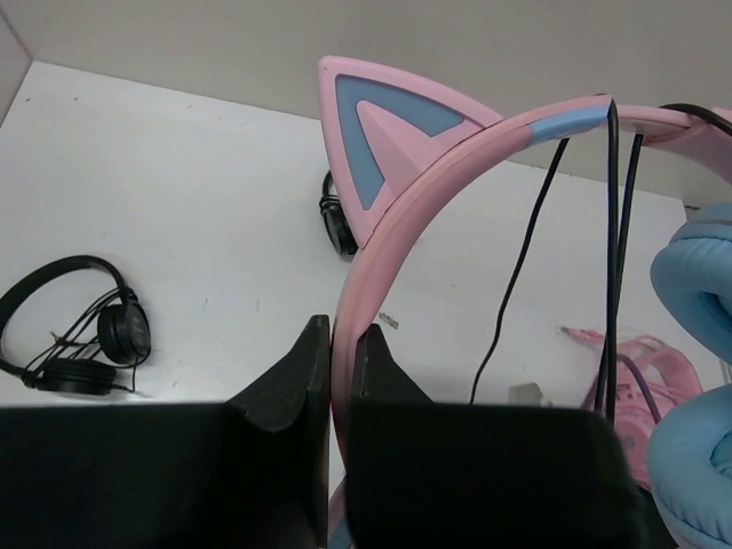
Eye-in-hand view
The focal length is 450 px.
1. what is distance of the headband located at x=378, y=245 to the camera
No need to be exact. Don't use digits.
one hundred twenty millimetres
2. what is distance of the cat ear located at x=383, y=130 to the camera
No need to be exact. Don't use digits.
one hundred twenty millimetres
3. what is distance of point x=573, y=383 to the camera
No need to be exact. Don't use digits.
six hundred forty millimetres
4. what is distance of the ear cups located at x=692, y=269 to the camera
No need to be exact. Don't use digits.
one hundred forty-five millimetres
